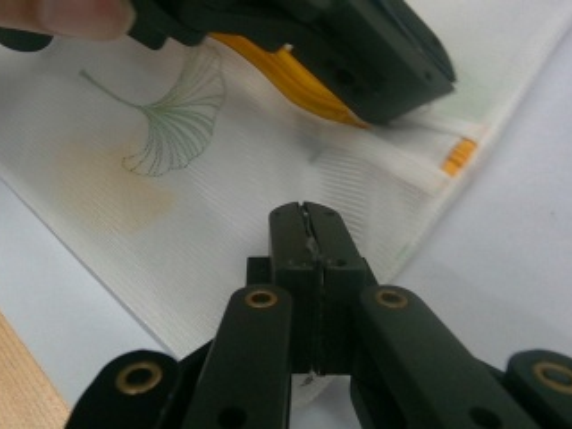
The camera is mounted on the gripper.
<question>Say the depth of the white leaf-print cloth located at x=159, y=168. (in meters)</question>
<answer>Depth: 0.137 meters.</answer>
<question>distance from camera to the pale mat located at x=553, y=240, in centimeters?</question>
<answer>It's roughly 10.5 centimeters from the lens.</answer>
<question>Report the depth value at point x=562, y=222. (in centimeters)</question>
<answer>Depth: 10.6 centimeters.</answer>
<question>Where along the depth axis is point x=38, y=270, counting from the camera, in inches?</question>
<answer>It's about 5.1 inches away.</answer>
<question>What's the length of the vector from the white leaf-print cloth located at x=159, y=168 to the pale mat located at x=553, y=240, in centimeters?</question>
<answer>Around 12.2 centimeters.</answer>
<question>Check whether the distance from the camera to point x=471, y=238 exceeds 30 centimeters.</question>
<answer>No.</answer>
